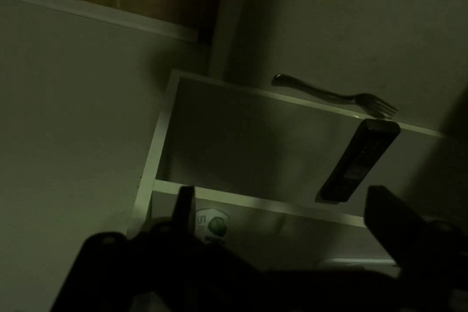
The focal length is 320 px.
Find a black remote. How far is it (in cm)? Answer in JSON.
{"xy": [360, 160], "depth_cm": 50.8}
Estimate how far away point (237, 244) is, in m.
0.392
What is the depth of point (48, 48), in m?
0.981
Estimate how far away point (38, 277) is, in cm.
59.2
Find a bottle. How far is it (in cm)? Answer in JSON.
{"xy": [215, 225], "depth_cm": 35.8}
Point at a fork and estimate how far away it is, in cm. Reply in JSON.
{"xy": [332, 95], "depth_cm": 45.2}
